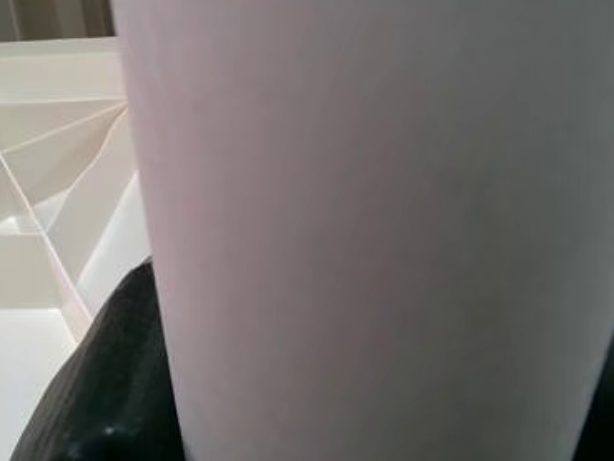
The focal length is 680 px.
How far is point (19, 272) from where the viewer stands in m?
0.241

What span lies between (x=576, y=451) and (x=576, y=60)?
0.036 metres

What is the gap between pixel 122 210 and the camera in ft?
0.988

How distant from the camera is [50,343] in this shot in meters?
0.218

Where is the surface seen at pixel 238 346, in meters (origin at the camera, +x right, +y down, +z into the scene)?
(-0.005, 0.009, 0.053)

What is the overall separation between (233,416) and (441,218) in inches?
0.91

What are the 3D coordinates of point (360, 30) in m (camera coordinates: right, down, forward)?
(0.004, -0.013, 0.044)

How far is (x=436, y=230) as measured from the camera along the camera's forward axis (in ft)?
0.168

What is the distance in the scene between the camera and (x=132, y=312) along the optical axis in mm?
70

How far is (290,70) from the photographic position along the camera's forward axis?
47 mm

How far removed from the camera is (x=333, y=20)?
0.145ft

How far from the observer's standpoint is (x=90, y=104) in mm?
381

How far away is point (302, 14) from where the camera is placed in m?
0.045

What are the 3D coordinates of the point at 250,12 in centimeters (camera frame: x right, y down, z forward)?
(-0.4, -1.5, 4.6)
